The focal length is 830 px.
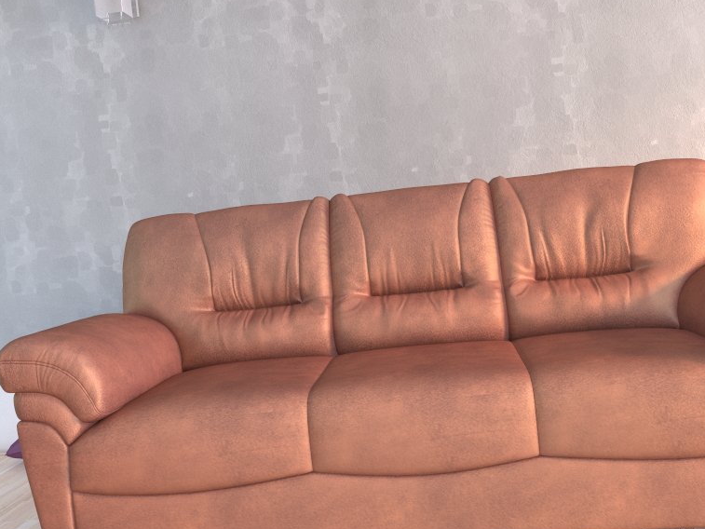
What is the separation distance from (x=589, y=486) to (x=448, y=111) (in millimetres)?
2096

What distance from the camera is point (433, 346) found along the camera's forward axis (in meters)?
2.52

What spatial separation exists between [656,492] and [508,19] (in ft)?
7.64

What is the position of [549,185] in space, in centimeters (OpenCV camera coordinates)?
(66, -26, 276)

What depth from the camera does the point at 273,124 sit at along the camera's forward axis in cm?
379

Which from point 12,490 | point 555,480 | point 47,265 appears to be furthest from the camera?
point 47,265

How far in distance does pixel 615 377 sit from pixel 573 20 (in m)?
2.14

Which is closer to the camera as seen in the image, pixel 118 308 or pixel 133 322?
pixel 133 322

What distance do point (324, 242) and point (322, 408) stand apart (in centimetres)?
84

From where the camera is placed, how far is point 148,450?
209 cm

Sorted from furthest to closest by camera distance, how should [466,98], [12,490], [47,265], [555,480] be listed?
[47,265]
[466,98]
[12,490]
[555,480]

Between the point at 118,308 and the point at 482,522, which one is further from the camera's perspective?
the point at 118,308

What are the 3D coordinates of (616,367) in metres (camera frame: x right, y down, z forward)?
(0.64, 0.25, 2.02)

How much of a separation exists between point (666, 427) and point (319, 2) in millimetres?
2532

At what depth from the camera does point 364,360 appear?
242 centimetres

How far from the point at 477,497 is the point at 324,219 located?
1.15 metres

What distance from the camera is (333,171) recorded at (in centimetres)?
377

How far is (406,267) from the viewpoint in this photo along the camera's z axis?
8.93ft

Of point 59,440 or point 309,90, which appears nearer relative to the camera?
point 59,440

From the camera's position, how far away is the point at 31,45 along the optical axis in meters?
3.88

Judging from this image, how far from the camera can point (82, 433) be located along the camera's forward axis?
7.12 ft

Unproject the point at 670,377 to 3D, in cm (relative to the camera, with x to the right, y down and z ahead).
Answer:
(75, 27, 198)

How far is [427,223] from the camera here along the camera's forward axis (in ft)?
8.97
